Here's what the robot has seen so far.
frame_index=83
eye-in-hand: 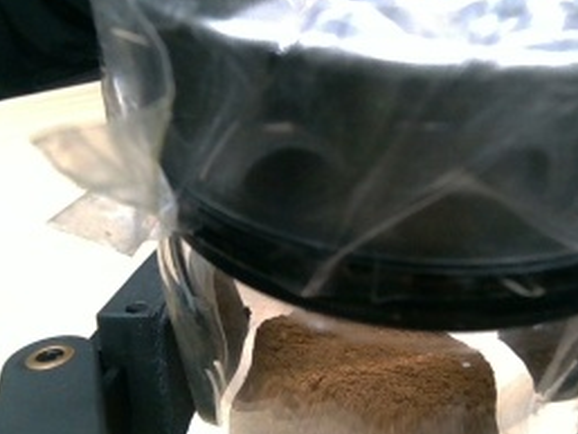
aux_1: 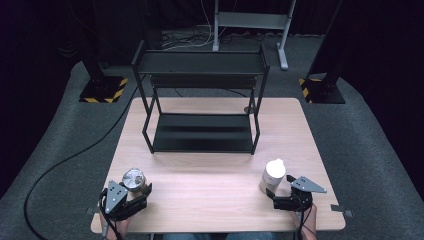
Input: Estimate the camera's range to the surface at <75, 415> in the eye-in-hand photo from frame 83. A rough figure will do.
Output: 0.06 m
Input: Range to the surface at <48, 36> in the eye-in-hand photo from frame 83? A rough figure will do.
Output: 2.01 m
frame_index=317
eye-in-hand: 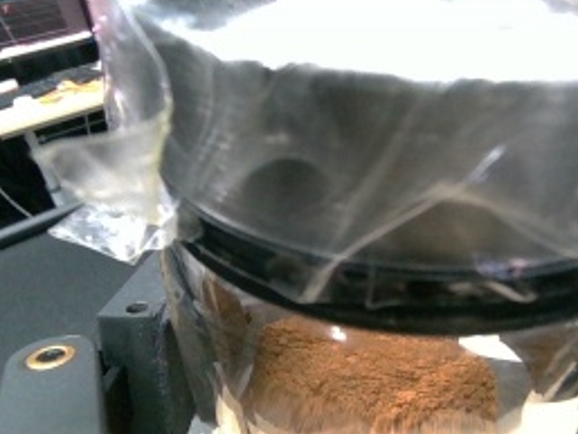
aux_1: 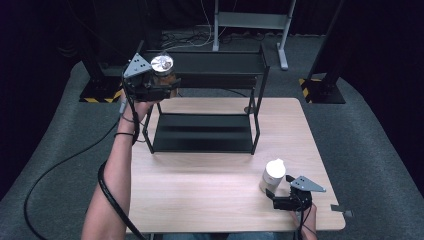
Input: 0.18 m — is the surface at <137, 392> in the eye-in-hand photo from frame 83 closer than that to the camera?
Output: Yep
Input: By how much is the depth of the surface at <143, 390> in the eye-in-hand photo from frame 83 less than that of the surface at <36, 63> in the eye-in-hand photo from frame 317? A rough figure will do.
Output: 1.52 m
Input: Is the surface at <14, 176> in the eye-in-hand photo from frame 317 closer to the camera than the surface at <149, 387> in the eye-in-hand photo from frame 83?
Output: Nope
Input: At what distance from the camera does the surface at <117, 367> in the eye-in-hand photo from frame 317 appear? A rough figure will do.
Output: 0.08 m
